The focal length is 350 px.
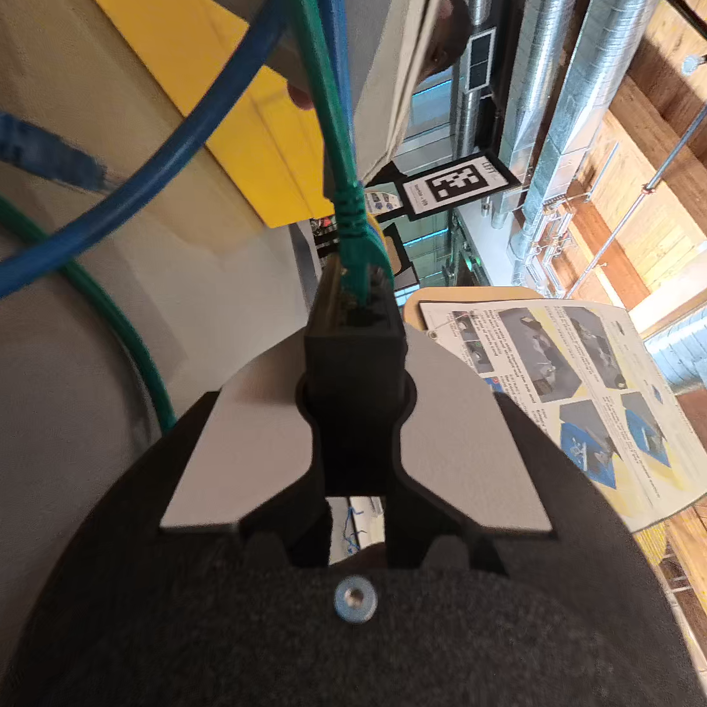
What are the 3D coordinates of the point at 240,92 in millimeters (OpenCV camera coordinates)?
(-25, -58, 79)

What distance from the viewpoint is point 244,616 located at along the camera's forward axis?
47mm

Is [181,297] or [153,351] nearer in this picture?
[153,351]

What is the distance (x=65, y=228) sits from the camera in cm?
8.2

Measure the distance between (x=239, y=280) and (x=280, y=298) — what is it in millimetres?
89

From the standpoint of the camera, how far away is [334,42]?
7.3 cm

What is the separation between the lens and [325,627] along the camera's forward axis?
46mm

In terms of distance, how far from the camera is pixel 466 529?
62mm

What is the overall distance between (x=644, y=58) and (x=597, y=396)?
4.192 m

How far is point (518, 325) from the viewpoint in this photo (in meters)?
0.440

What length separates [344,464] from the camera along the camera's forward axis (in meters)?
0.095

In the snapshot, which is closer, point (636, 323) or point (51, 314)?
point (51, 314)

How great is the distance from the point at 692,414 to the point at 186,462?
4639 millimetres

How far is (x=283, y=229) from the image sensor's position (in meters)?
0.460

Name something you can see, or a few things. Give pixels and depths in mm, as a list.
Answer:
- green plug (355, 244): 83 mm

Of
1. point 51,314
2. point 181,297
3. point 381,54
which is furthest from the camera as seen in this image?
point 181,297

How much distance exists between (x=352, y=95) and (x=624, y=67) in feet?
13.098

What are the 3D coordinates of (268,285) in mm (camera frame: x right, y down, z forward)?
(-79, -63, 328)
